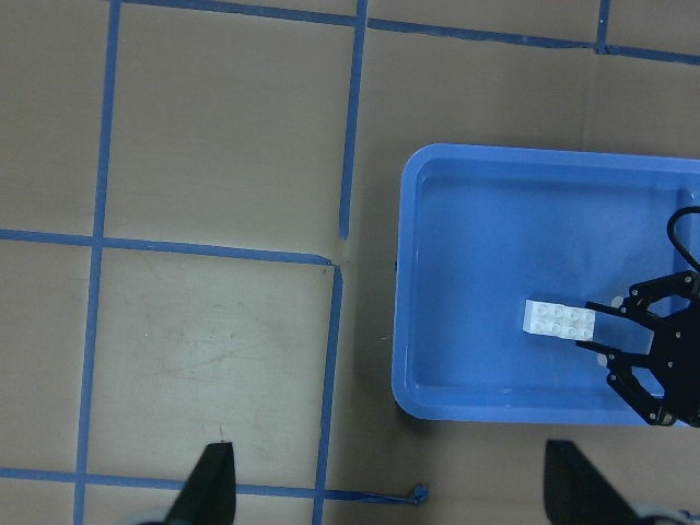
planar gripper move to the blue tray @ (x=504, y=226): Right 14.3 centimeters and up 5.8 centimeters.
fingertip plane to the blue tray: 36.4 centimeters.
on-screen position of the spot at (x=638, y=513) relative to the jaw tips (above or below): Below.
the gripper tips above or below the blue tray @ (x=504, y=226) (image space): Below.
